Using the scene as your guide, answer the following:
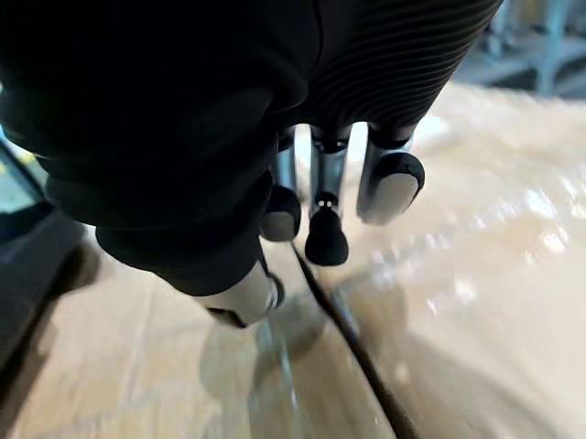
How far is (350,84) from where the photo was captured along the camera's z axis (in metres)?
0.071

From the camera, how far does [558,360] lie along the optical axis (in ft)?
0.286

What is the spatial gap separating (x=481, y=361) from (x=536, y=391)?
16 millimetres

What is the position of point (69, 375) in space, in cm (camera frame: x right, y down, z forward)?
(-10.8, 7.2, 13.6)

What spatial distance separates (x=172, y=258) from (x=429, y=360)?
0.312ft

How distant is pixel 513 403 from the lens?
0.084 metres

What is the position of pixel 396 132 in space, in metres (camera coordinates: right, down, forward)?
(0.035, -0.032, 0.088)

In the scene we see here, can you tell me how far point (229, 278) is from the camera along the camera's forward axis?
7.9 cm

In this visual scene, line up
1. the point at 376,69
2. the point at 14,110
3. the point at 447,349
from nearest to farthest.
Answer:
the point at 14,110, the point at 376,69, the point at 447,349

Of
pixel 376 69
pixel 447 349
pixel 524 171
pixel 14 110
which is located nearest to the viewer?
pixel 14 110

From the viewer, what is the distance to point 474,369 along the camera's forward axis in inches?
3.67

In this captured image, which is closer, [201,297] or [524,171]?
[201,297]

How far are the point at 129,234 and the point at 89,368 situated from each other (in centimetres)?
11.8

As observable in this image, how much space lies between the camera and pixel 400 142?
9.2cm

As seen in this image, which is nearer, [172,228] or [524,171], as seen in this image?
[172,228]

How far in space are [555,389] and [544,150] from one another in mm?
138

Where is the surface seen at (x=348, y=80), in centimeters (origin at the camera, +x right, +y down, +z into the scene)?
(1.6, -3.8, 7.0)

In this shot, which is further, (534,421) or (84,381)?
(84,381)

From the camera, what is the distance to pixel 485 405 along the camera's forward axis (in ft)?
0.281

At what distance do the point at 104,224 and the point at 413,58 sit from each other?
0.077 meters

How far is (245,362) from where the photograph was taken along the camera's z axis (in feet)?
0.386

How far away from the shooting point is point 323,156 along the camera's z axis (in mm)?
104

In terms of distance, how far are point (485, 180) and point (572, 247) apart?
0.180 feet
